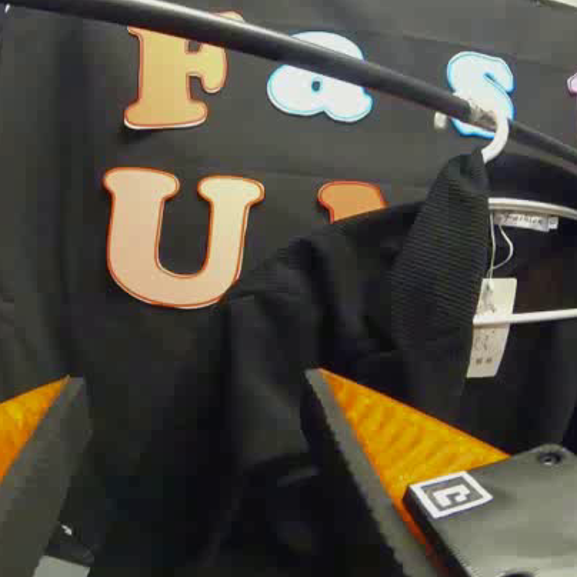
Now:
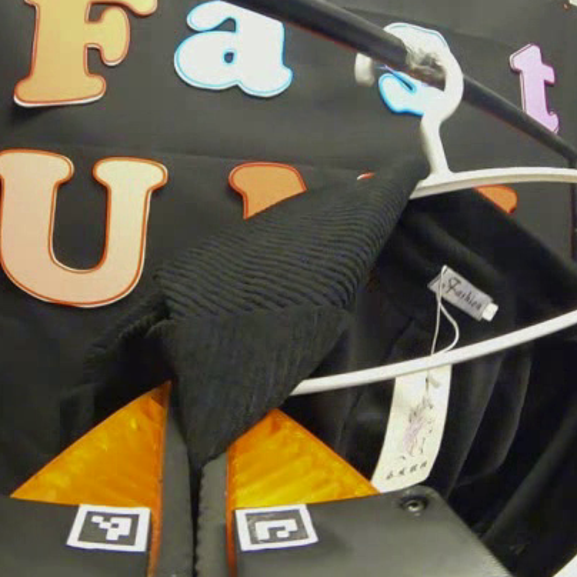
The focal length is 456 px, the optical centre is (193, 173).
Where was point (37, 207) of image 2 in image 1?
[146, 219]
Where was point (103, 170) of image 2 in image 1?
[206, 187]
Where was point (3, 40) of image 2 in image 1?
[110, 67]
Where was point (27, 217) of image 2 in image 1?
[136, 228]
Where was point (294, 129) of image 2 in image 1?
[374, 151]
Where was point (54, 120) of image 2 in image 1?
[160, 142]
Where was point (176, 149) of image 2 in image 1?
[269, 168]
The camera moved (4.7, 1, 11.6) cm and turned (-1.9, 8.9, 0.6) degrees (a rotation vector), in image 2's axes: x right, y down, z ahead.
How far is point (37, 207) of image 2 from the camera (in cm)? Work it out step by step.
In image 1: (146, 219)
Lens distortion: too large to triangulate
Estimated depth ~ 85.7 cm
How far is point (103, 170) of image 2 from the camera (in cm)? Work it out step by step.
In image 1: (206, 187)
Lens distortion: small
Without the rotation = (206, 187) rotated by (1.9, -8.9, -0.6) degrees = (135, 172)
Disparity in x = 135 - 103 = 32 px
Pixels from centre = 135 - 193 = -58 px
Depth = (focal length * move right - pixels from centre * move ahead) / disparity = (456 * 4.7 - (-58) * 11.6) / 32 = (2143.2 - (-672.8)) / 32 = 2816 / 32 = 88.0 cm
